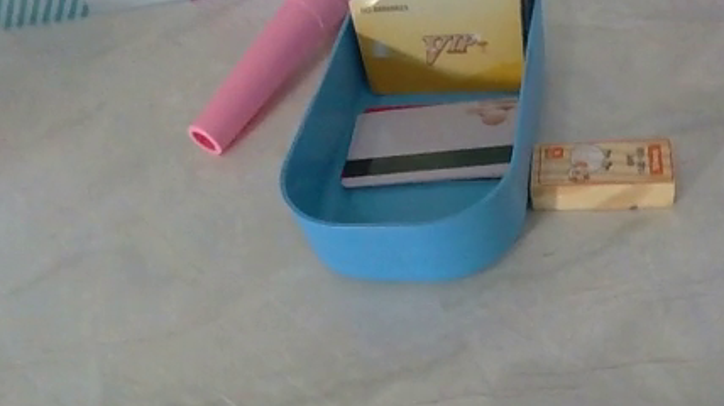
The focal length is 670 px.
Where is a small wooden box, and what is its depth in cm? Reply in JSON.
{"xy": [616, 175], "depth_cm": 28.6}
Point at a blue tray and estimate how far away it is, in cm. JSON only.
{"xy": [444, 230], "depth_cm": 25.3}
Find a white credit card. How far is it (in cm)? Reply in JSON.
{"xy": [450, 141], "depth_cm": 33.2}
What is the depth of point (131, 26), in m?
0.501
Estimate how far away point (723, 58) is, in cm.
33.9
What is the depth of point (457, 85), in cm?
35.5
